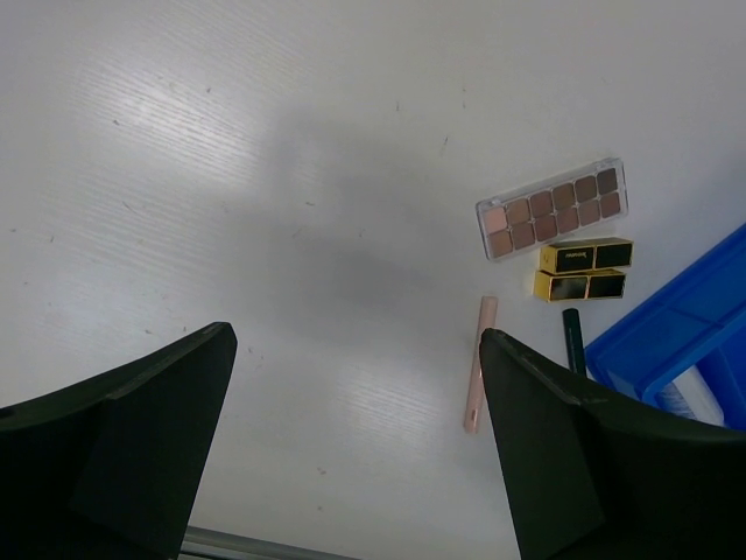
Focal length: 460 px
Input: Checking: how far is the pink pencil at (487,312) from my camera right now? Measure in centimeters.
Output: ~39.5 cm.
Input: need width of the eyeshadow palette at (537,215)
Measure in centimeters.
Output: ~5.1 cm.
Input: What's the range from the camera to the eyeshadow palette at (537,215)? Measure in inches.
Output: ~14.9 in.
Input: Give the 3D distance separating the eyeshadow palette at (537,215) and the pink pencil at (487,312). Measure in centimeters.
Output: ~9.1 cm.
